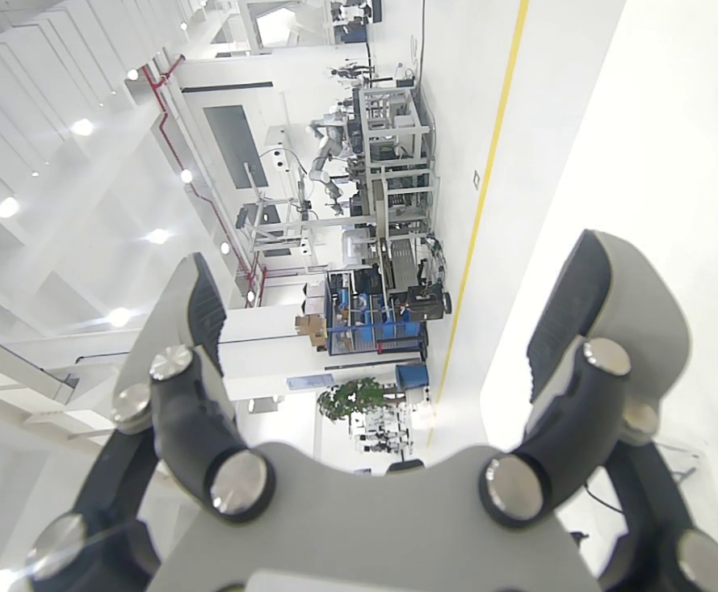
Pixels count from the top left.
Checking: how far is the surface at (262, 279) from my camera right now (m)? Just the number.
7.23
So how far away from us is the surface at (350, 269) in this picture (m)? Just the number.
5.18
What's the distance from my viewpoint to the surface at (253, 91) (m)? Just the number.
5.68
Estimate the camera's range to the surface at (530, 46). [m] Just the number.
1.55
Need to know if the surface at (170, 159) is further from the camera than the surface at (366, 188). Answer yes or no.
yes
